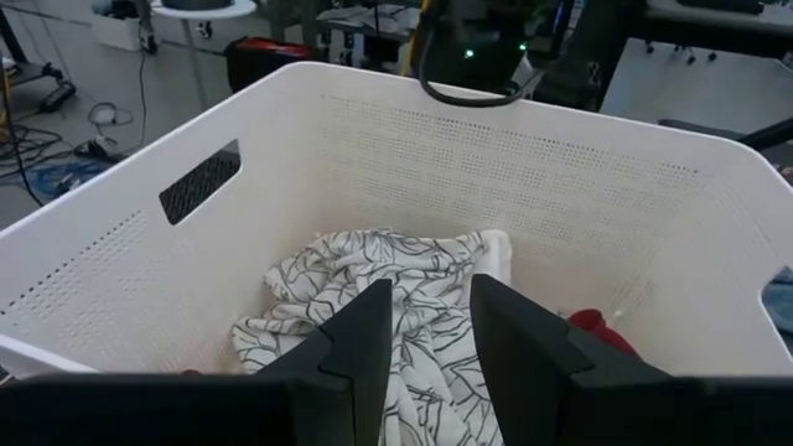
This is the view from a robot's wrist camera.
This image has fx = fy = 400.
Prompt: The white bin at column 595, row 174 sideways from the fingers: how far? Tell me briefly.
Response: Probably 15.8 centimetres right.

Prompt: how far forward along the tool axis is the white bin at column 595, row 174 relative to the finger tips
Tell me briefly.
Response: 24.5 centimetres forward.

